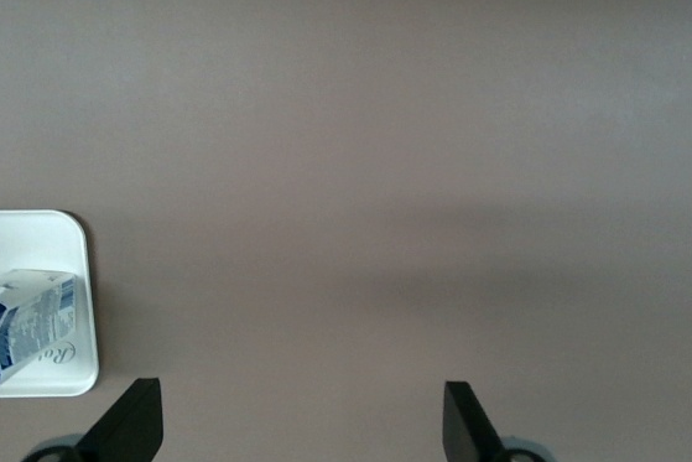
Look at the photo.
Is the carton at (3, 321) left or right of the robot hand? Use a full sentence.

For alignment with the carton at (3, 321), the direction of travel is left.

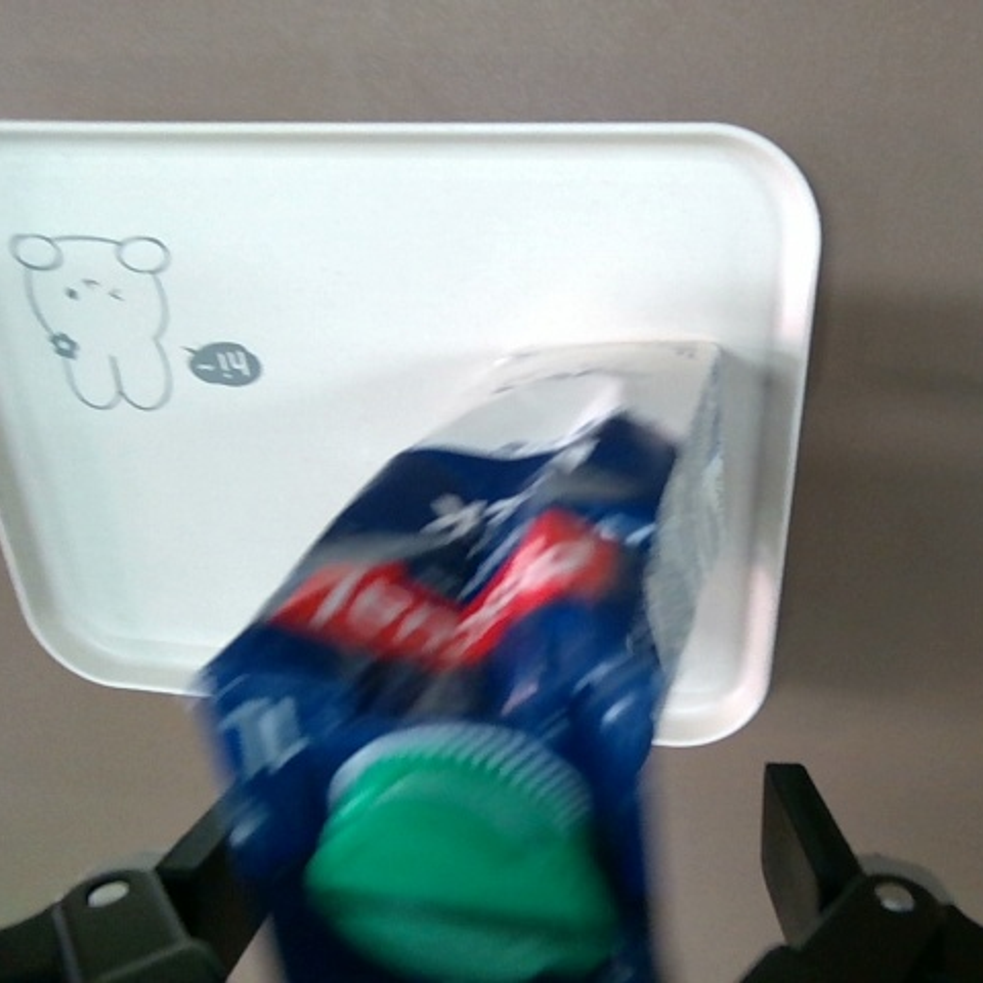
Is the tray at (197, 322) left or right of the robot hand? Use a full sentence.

For alignment with the tray at (197, 322), the direction of travel is left.

